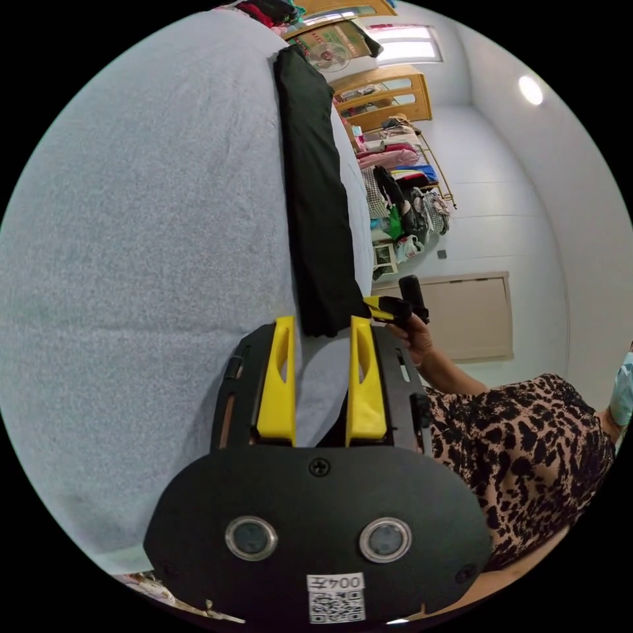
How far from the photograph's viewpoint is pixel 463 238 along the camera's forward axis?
2.04m

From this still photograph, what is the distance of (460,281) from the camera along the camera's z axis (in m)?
2.15

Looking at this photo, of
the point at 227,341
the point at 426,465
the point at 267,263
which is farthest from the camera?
the point at 267,263

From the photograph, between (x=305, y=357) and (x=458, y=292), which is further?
(x=458, y=292)

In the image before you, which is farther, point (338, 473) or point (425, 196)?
point (425, 196)

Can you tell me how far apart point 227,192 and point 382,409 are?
214mm

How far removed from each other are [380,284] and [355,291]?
252.0 centimetres

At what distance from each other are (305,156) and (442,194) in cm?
274.5

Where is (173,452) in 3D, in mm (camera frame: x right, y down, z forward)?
(-105, 95, 88)

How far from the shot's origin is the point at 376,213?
1796mm

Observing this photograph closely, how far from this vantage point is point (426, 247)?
90.96 inches

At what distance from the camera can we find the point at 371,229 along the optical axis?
2.05 metres

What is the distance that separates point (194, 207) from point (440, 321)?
2.88m

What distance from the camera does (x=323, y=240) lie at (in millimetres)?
283

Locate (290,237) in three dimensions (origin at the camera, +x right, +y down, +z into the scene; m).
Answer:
(-0.039, -0.117, 0.240)

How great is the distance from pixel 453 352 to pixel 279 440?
2.93 m

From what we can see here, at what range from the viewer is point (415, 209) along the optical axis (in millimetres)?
1821

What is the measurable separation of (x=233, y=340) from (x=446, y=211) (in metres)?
2.66

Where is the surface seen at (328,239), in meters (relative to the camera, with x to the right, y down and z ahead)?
(0.018, -0.141, 0.298)

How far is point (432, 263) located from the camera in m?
2.32

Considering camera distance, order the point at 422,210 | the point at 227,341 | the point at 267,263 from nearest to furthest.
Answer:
the point at 227,341 < the point at 267,263 < the point at 422,210

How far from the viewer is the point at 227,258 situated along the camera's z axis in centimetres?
14.9

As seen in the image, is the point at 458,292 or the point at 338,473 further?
the point at 458,292
